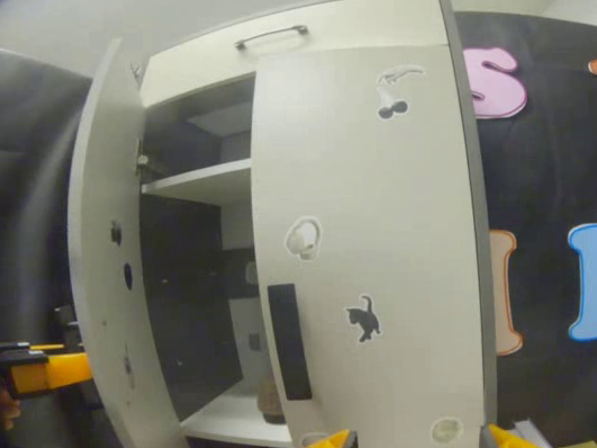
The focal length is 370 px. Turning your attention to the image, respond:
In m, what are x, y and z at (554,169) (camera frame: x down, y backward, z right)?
(-0.162, -0.652, 0.542)

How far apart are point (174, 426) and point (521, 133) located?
3.136 feet

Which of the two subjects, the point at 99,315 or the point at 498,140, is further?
the point at 498,140

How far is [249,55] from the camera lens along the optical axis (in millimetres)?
530

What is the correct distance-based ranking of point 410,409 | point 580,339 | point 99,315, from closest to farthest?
point 410,409 → point 99,315 → point 580,339

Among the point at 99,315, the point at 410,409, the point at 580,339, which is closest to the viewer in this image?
the point at 410,409

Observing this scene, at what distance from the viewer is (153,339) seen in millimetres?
546

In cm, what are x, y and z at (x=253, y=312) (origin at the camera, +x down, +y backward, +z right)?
(22.3, -82.0, -11.0)

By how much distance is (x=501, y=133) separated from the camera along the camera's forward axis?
27.80 inches

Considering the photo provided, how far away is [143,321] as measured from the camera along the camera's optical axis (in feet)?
1.752

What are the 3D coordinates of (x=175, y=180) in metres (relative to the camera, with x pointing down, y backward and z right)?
(-0.083, -0.571, -0.202)

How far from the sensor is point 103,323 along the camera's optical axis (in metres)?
0.446

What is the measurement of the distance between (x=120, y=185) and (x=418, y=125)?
1.437 feet

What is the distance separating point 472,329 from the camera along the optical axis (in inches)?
14.61

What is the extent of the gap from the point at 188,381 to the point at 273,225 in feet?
1.305

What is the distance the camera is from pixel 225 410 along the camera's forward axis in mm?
621

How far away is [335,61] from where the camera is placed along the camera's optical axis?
45.7 cm

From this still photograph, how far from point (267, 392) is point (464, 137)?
20.83 inches

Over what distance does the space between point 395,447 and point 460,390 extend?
128 mm

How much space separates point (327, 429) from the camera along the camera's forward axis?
406 mm

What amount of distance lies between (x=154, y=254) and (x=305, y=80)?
0.391m

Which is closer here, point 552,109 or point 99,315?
point 99,315

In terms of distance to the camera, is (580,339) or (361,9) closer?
(361,9)
